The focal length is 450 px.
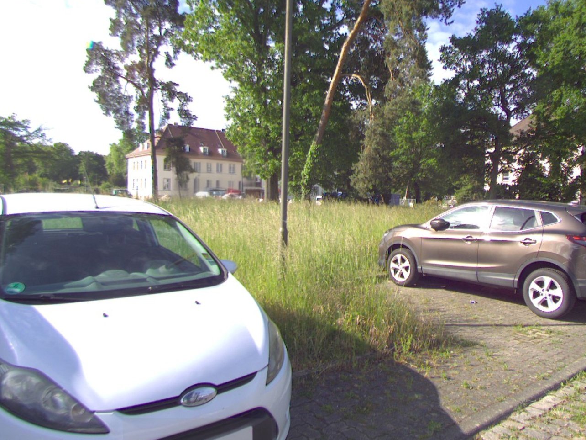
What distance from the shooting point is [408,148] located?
201 ft

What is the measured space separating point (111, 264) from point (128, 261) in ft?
0.64

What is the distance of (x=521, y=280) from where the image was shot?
252 inches

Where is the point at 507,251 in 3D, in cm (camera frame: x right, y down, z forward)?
(318, 45, 643)

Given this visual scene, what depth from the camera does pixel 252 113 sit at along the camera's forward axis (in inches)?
1353

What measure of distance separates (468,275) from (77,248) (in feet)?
17.9

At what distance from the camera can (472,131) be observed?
37.7 m

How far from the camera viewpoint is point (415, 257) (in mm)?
7838

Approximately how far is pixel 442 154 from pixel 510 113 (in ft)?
22.1

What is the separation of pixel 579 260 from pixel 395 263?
126 inches

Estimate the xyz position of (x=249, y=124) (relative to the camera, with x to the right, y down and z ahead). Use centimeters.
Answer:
(-318, -687, 3437)

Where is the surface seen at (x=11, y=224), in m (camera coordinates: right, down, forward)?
(-1.75, 0.02, 3.03)

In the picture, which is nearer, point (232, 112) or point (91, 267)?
point (91, 267)

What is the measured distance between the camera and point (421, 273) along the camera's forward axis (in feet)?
27.6

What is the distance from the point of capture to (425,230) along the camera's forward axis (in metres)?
7.73

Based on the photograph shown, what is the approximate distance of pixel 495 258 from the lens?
6584mm

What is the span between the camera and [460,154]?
119ft

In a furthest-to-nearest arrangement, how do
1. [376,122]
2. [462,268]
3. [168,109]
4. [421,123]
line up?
[421,123] > [168,109] > [376,122] > [462,268]

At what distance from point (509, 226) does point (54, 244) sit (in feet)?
19.4

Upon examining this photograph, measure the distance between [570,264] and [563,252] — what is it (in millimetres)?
168

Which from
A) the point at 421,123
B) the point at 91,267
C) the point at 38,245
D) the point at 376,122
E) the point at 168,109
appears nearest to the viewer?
the point at 91,267

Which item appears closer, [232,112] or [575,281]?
[575,281]

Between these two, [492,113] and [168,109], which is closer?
[492,113]
